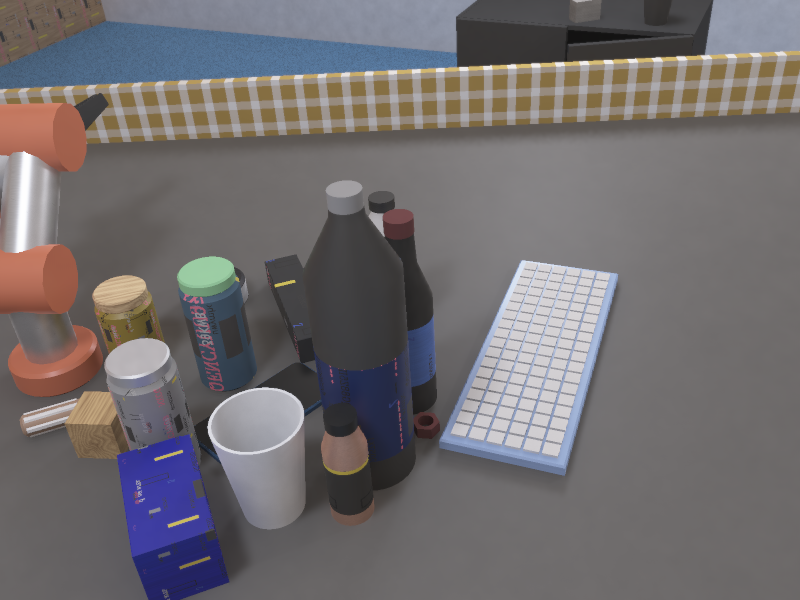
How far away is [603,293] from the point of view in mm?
1034

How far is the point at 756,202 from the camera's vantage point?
1231 millimetres

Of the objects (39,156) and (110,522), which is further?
(39,156)

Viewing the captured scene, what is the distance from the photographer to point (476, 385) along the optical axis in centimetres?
90.6

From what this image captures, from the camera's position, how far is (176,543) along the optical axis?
0.684 meters

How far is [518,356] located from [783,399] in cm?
28.6

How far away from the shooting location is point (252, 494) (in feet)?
2.442

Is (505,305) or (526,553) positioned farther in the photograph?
(505,305)

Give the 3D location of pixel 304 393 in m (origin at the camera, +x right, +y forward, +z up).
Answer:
(-0.108, 0.925, -0.105)

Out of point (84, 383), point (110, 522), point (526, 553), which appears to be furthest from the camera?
point (84, 383)

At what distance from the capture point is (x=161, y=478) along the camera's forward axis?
2.437ft

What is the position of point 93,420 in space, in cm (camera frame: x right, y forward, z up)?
(-31.6, 84.7, -12.4)

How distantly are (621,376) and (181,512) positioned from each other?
0.501 meters

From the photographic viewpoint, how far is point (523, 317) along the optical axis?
1003 mm

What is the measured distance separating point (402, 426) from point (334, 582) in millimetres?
154

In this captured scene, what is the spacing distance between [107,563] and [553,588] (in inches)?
15.98

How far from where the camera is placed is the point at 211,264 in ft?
2.936
